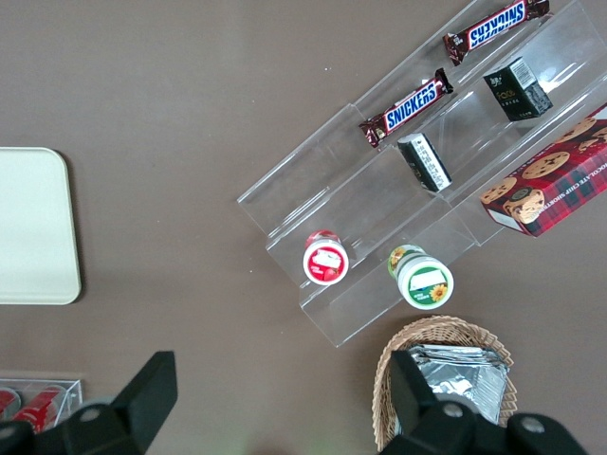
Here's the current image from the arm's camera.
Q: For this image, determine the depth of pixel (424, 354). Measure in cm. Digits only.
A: 59.3
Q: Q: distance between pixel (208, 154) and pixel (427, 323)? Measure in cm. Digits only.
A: 44.2
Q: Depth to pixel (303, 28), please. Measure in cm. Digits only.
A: 54.8
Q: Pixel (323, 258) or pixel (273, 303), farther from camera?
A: pixel (273, 303)
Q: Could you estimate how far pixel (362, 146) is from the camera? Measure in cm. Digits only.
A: 58.2
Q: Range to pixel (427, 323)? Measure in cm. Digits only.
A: 61.2
